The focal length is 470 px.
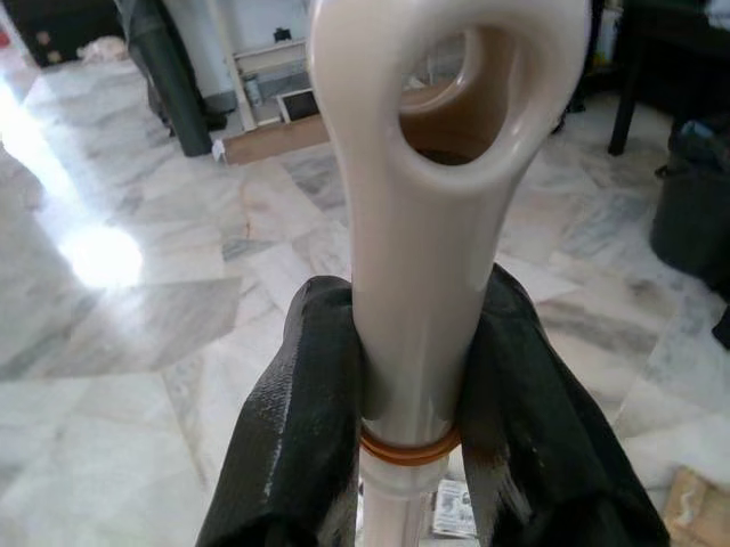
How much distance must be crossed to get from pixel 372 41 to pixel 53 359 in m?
1.32

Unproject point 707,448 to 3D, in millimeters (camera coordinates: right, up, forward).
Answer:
(582, -303, 803)

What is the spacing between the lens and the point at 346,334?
0.07m

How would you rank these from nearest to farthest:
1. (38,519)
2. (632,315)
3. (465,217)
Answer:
(465,217)
(38,519)
(632,315)

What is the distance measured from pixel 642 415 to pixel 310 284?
93.7 centimetres

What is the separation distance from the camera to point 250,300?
1.18 m

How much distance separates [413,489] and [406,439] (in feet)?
0.12

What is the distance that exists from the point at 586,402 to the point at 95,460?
3.476 ft

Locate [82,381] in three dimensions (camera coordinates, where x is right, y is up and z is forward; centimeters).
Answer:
(-65.2, -24.6, 104.8)

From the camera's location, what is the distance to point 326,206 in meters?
1.44

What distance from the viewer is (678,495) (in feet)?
2.45

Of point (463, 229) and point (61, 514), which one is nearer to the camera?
point (463, 229)

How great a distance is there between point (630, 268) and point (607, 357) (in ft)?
0.93

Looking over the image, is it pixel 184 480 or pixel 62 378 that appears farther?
pixel 62 378

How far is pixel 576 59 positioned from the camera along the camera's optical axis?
0.228ft

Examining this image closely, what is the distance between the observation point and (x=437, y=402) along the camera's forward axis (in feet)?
0.27

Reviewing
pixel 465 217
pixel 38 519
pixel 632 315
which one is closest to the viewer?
pixel 465 217

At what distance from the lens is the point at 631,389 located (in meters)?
0.88

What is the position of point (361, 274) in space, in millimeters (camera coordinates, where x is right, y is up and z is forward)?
(-1, 0, 71)

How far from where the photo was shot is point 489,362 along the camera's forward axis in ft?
0.24

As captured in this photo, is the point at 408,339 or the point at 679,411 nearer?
the point at 408,339

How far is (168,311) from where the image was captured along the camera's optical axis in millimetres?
1186

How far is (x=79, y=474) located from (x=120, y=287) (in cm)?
54.2
